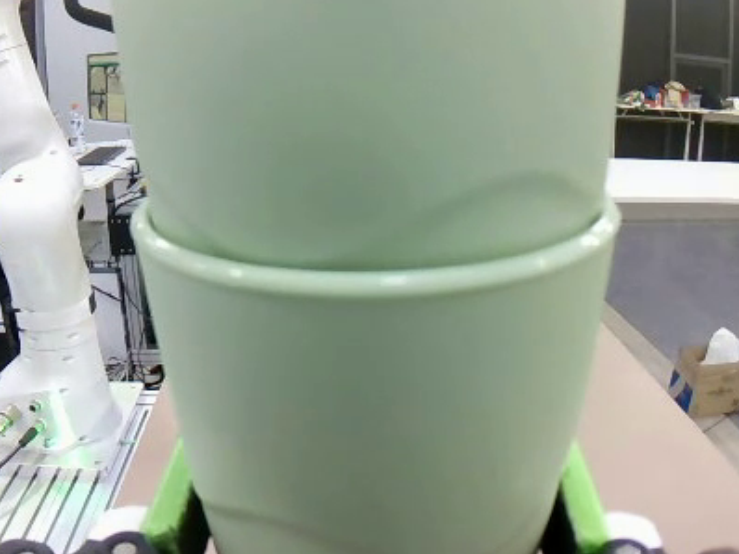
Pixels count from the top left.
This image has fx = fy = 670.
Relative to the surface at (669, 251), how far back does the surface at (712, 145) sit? 2.135 m
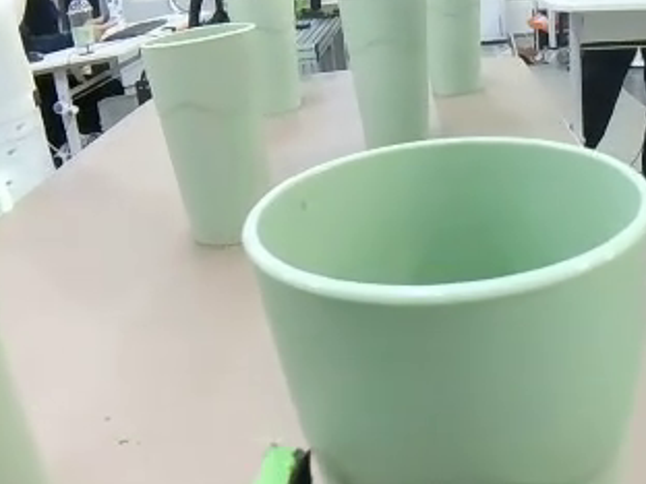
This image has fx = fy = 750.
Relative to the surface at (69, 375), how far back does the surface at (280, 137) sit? 0.414 m
